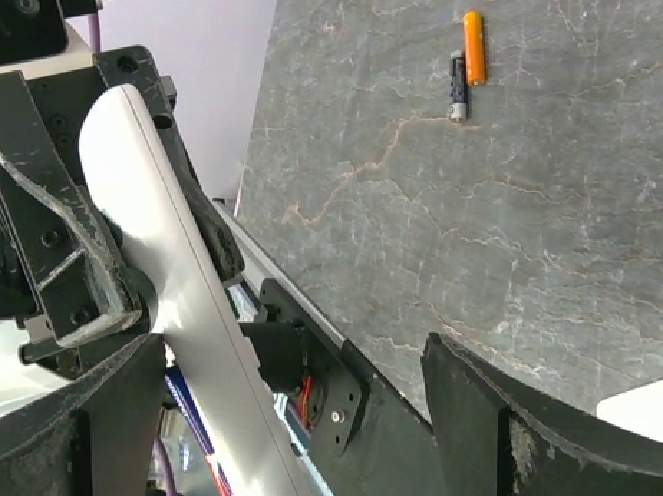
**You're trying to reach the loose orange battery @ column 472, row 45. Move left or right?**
Right

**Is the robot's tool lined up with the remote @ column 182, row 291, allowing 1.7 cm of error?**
No

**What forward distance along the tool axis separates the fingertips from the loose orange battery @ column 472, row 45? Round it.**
Approximately 9 in

